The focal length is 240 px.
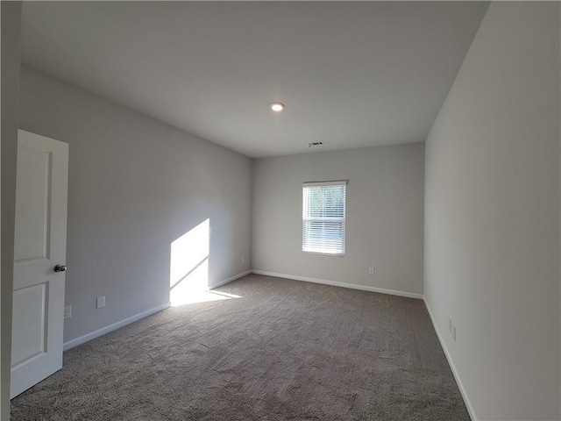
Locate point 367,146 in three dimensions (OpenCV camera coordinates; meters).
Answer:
(1.61, -1.17, 4.49)

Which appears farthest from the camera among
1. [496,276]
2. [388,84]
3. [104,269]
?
[104,269]

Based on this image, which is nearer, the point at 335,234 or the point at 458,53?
the point at 458,53

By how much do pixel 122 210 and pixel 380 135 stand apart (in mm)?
3810

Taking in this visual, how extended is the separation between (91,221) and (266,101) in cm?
232

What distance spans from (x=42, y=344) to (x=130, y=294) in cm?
103

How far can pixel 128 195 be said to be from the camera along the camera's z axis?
3000mm

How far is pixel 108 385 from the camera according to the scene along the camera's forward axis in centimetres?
195

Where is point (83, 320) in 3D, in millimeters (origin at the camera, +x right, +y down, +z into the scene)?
(-2081, 1163, 2570)

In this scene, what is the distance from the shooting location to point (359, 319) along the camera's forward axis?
10.6 ft

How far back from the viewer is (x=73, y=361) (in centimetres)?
225

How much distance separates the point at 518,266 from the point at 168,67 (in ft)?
9.01

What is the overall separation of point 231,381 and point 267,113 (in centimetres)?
286

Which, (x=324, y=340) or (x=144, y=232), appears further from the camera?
(x=144, y=232)

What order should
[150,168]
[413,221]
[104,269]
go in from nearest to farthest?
[104,269] < [150,168] < [413,221]

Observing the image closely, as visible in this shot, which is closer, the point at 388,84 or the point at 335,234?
the point at 388,84

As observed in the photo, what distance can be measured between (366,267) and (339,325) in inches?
67.3

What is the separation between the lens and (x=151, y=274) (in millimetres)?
3312

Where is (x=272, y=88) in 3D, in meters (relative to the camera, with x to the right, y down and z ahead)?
(-0.08, -1.23, 2.44)

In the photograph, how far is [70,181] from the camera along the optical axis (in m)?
2.45

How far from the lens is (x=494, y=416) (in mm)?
1312

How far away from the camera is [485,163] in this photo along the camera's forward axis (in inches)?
59.3

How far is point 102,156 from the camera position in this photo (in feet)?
8.98
